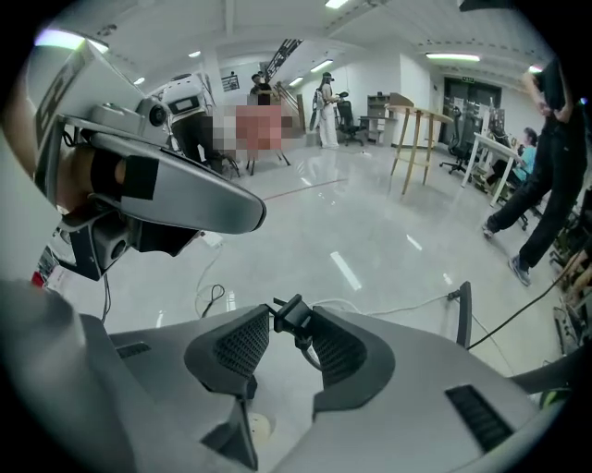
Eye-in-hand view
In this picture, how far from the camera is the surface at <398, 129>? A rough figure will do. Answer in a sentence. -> Seen from the camera, the surface at <398, 129> lies at a depth of 237 centimetres.
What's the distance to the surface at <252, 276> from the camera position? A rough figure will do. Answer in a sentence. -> Looking through the camera, the surface at <252, 276> is about 64 centimetres away.
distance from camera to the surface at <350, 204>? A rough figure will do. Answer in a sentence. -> The distance between the lens and the surface at <350, 204> is 99 centimetres.
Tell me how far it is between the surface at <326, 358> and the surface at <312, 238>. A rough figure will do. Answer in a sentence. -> As the crow flies, the surface at <326, 358> to the surface at <312, 238> is 72 centimetres.
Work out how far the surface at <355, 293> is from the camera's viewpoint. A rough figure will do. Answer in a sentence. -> The surface at <355, 293> has a depth from the camera of 53 centimetres.
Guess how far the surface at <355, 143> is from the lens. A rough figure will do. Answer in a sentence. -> Along the camera's viewing axis, the surface at <355, 143> is 301 centimetres out.
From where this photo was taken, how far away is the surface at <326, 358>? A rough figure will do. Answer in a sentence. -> From the lens, the surface at <326, 358> is about 8 centimetres away.
